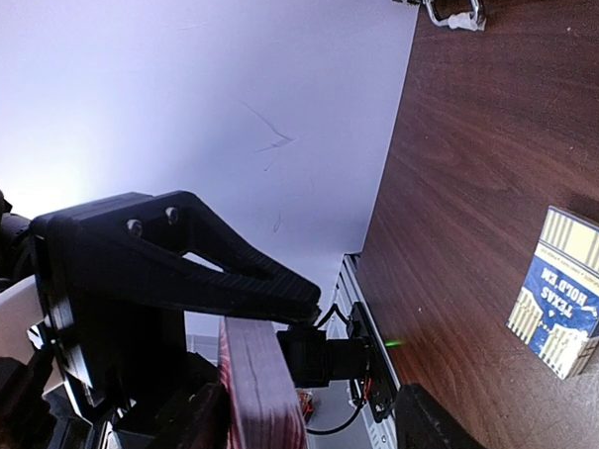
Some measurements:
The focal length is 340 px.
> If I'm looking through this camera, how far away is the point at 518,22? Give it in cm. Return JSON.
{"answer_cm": 20.9}
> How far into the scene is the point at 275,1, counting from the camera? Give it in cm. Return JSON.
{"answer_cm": 40.8}
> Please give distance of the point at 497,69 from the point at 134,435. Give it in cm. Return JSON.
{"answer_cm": 36.1}
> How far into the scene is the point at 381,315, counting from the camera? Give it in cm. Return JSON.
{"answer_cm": 46.2}
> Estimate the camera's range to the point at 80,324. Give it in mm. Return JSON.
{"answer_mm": 97}
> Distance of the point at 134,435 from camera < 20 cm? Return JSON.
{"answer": true}
